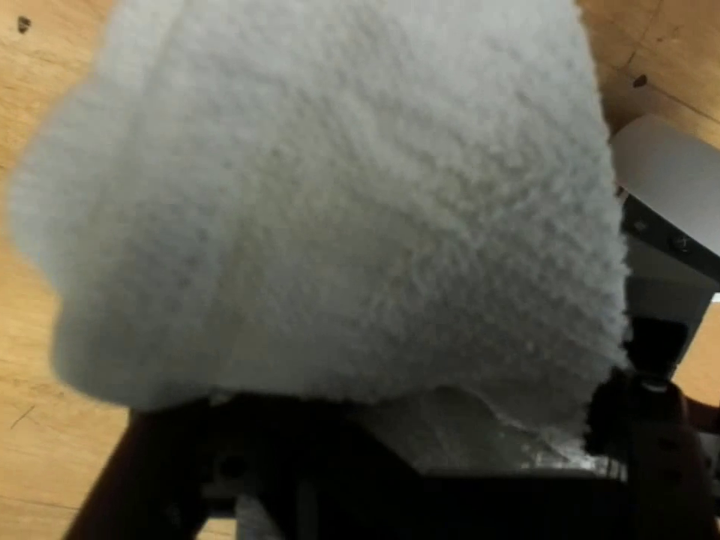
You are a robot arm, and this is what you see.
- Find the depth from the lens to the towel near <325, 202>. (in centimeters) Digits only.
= 10.6
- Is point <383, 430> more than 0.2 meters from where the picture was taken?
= No
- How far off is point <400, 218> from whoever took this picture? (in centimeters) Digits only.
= 10.5
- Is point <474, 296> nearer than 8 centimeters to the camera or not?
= No
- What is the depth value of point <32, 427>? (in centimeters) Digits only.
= 26.5
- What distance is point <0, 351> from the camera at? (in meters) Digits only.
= 0.246
